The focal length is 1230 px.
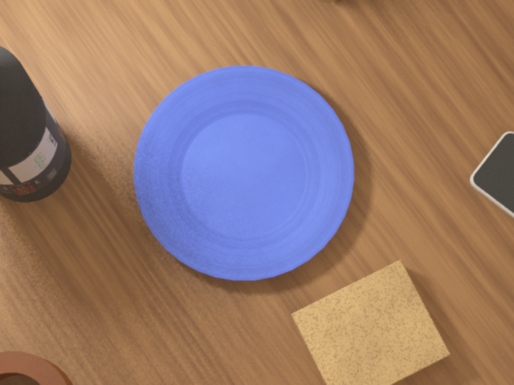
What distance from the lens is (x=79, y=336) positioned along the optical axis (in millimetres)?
1174

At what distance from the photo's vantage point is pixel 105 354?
1171 millimetres

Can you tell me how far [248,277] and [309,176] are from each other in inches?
4.66

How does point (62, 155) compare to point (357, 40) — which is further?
point (357, 40)

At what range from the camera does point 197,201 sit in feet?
3.925

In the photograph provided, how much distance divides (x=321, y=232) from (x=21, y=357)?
303 mm

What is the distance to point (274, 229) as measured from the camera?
1.191 m

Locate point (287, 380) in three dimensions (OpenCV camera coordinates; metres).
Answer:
(0.029, 0.178, 1.167)

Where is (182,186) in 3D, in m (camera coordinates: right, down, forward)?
(-0.072, -0.006, 1.199)

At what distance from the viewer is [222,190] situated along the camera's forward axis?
47.19 inches

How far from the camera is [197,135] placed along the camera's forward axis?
120.9 cm

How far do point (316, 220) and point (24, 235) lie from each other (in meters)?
0.282

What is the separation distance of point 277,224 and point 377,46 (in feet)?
0.681

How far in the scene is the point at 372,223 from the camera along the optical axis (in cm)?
119.7

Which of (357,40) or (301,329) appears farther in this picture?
(357,40)

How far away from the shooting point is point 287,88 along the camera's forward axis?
120.5 centimetres
